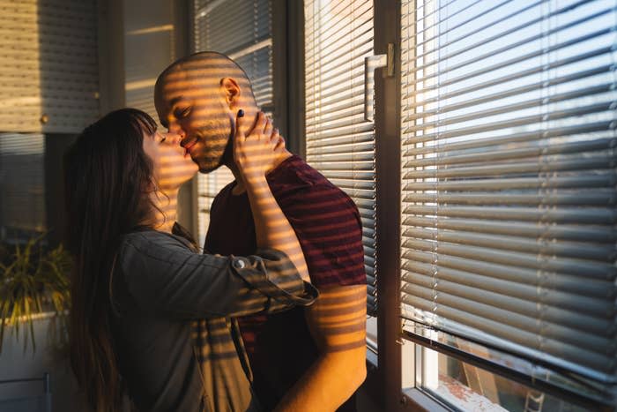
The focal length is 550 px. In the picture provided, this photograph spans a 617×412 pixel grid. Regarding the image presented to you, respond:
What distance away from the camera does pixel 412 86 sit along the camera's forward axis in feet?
4.61

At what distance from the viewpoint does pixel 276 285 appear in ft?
3.45

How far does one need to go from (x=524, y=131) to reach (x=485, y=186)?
14 centimetres

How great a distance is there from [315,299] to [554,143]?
52 cm

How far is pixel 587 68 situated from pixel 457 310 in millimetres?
573

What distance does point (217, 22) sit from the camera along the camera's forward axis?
2.79 metres

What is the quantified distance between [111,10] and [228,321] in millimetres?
2847

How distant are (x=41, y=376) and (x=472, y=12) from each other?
257 centimetres

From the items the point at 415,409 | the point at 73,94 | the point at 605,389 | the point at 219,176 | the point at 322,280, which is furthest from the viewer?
the point at 73,94

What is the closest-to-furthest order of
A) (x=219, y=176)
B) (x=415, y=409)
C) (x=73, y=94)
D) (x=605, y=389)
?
1. (x=605, y=389)
2. (x=415, y=409)
3. (x=219, y=176)
4. (x=73, y=94)

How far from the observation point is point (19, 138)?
11.6 ft

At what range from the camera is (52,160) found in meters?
3.63

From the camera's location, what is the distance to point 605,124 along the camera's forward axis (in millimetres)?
868

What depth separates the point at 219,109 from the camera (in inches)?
52.6

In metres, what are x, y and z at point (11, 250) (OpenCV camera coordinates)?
(-1.85, 0.27, 3.45)

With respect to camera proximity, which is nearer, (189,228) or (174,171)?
(174,171)

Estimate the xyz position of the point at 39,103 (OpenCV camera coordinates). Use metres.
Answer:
(-1.65, -0.63, 3.40)

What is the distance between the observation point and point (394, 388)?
1529 mm

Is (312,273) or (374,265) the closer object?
(312,273)

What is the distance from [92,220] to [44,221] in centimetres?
279

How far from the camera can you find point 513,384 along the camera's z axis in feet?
4.67

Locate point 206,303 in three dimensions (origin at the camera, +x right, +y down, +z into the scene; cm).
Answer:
(-19, 18, 104)

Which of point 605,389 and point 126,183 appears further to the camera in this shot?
point 126,183
